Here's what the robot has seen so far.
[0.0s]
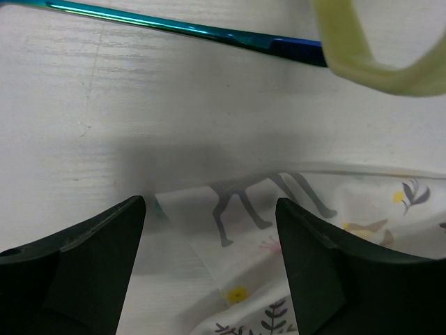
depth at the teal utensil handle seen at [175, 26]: 12.3 centimeters
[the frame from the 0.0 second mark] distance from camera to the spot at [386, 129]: 15.3 centimeters
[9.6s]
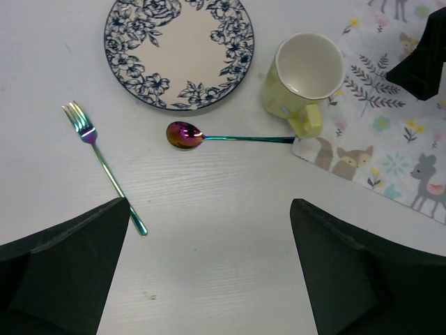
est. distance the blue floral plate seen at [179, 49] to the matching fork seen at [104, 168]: 21.1 centimeters
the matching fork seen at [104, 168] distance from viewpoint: 38.4 centimeters
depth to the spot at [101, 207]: 12.5 centimeters
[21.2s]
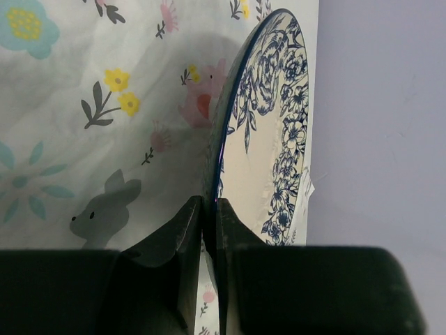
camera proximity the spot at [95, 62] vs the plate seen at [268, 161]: The spot at [95, 62]
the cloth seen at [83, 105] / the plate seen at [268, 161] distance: 16.0 centimeters
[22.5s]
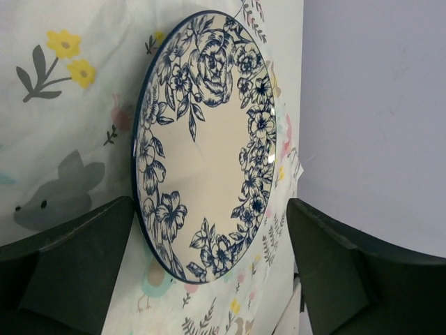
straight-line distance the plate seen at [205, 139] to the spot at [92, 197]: 10.6 centimeters
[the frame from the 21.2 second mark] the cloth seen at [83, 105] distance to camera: 13.7 centimeters
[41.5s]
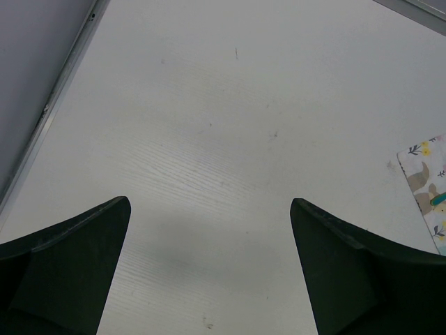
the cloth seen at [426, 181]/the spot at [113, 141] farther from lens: The cloth seen at [426, 181]
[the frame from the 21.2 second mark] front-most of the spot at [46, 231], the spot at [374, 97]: The spot at [46, 231]
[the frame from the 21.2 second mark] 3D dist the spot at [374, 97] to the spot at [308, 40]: 16.9 centimeters
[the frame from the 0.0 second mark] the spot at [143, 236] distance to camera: 15.7 centimeters
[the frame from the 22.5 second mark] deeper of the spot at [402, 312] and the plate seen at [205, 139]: The plate seen at [205, 139]
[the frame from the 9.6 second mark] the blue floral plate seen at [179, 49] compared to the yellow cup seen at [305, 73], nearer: The yellow cup
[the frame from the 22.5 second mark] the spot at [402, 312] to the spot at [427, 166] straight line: 50.3 centimeters
